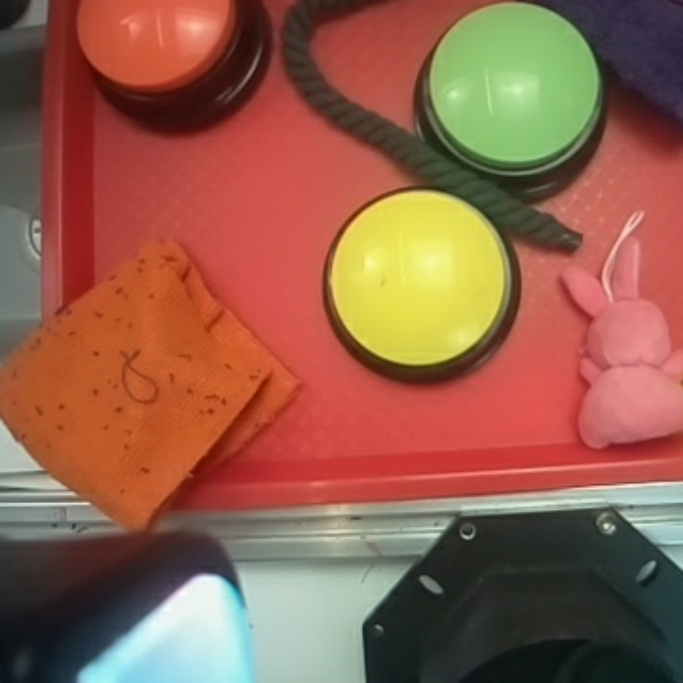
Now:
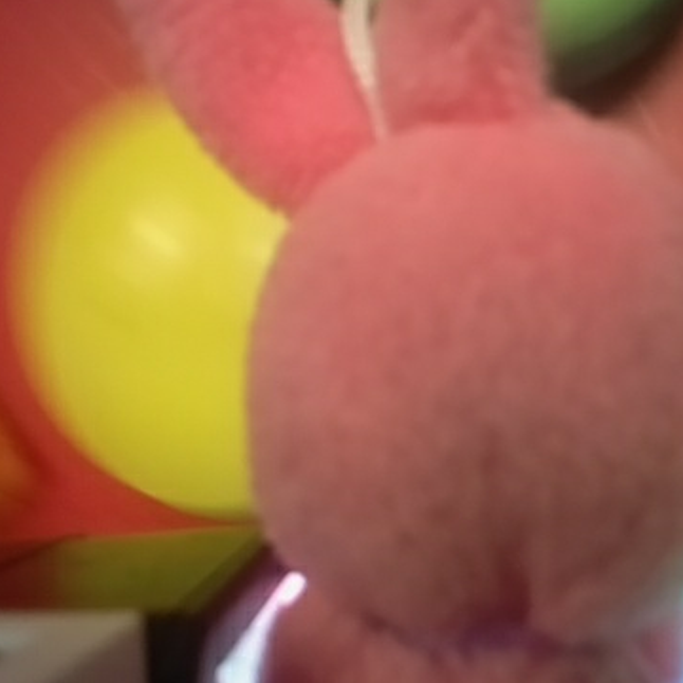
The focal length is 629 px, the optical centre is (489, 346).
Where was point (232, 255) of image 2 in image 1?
[435, 259]
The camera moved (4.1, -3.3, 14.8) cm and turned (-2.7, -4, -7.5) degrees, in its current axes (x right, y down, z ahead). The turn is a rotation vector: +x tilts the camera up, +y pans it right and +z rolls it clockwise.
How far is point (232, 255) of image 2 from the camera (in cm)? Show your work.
In image 1: (435, 259)
Lens distortion: small
With the camera's turn undone = (435, 259) rotated by (2.7, 4, 7.5) degrees = (492, 225)
Disparity in x = 492 − 232 = 260 px
Pixels from centre = 492 − 489 = 3 px
Depth = (focal length × move right − pixels from centre × move ahead) / disparity = (629 × 4.1 − 3 × 14.8) / 260 = (2578.9 − 44.4) / 260 = 2534.5 / 260 = 9.7 cm
